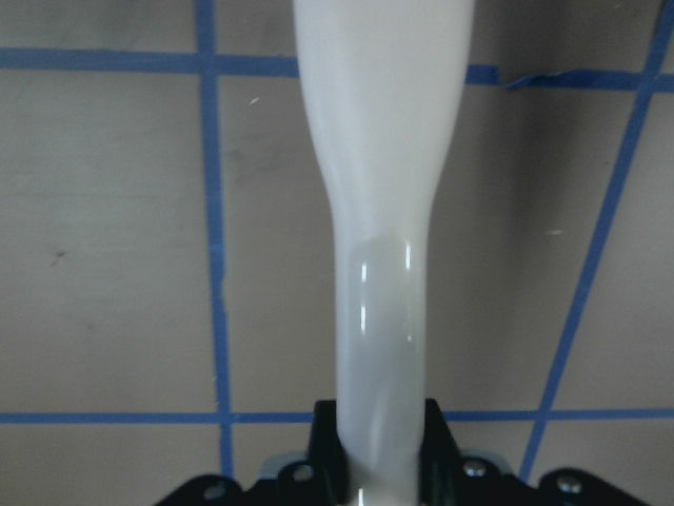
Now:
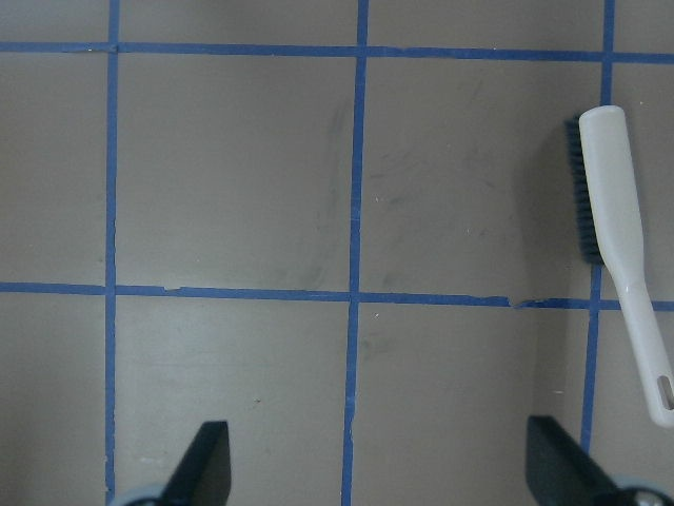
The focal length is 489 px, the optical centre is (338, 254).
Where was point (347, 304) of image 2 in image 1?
[196, 78]
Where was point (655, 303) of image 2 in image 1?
out of view
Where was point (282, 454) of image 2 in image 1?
[119, 329]
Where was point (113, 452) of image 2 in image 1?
out of view
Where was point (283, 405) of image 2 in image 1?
[106, 258]
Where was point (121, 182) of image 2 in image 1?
out of view
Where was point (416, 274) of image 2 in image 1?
hidden
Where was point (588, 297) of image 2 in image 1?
[639, 70]
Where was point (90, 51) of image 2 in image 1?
out of view
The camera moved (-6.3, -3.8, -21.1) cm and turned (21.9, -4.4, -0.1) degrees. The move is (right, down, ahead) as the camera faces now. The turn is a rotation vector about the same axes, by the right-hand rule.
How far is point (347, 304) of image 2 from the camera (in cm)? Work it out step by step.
Same point in image 1: (196, 78)
Lens distortion: small
Corrected for the turn = (196, 78) rotated by (-21.9, 4.4, 0.1) degrees = (243, 273)
Shift in x = 243 - 347 = -104 px
Pixels from centre = 243 - 338 = -95 px
Depth = (focal length * move right - pixels from centre * move ahead) / shift = (489 * (-6.3) - (-95) * (-21.1)) / (-104) = (-3080.7 - 2004.5) / (-104) = -5085.2 / (-104) = 48.9 cm
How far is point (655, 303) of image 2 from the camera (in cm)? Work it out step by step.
Same point in image 1: out of view, so can't triangulate
Depth ≈ 47.9 cm
